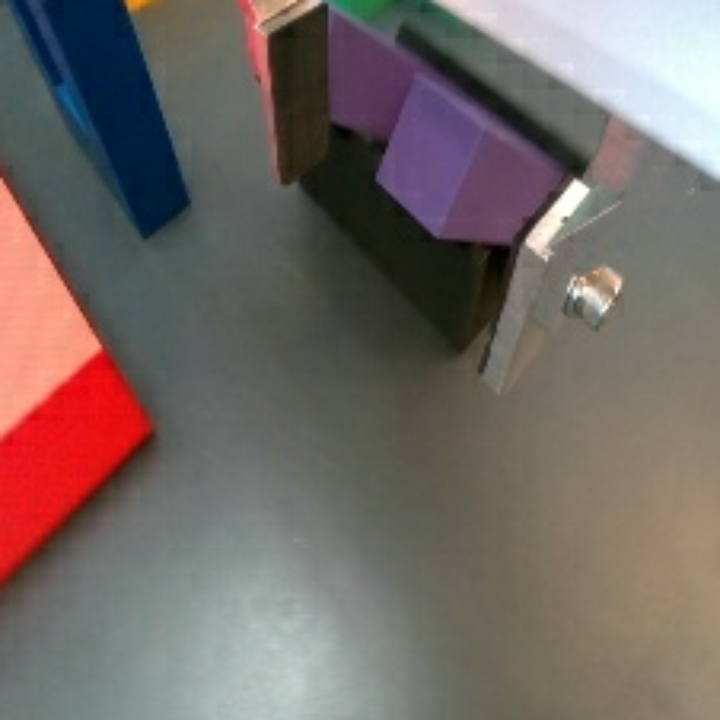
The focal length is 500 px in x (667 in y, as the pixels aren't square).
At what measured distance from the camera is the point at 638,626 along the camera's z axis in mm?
182

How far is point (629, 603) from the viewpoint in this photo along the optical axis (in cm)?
18.5

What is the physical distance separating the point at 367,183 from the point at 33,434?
149mm

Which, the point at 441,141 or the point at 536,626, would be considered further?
the point at 536,626

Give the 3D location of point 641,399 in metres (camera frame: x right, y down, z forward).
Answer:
(0.124, 0.013, 0.218)

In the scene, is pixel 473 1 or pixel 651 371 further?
pixel 651 371

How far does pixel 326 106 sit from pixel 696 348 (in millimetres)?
187

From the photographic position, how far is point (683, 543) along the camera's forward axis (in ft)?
0.635

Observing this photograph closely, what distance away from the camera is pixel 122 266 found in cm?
25.9

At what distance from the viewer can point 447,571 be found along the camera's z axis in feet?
0.630

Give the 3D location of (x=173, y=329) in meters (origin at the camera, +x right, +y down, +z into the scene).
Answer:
(-0.090, -0.011, 0.242)

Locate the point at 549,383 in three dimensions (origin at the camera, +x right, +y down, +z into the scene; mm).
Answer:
(85, 8, 223)

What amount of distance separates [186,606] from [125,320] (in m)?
0.112

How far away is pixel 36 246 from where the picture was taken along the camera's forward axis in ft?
0.635

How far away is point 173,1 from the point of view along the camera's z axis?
357 mm

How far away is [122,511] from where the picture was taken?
20.5 cm

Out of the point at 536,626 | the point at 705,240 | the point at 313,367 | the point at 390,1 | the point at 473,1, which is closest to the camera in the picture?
the point at 473,1

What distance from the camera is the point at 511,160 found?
179 mm

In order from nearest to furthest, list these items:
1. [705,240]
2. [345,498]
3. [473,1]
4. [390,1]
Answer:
[473,1]
[345,498]
[705,240]
[390,1]

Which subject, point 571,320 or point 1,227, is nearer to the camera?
point 1,227

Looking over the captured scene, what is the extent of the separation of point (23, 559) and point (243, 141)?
7.68 inches

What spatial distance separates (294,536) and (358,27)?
15.3 cm

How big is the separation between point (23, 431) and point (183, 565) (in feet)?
0.222
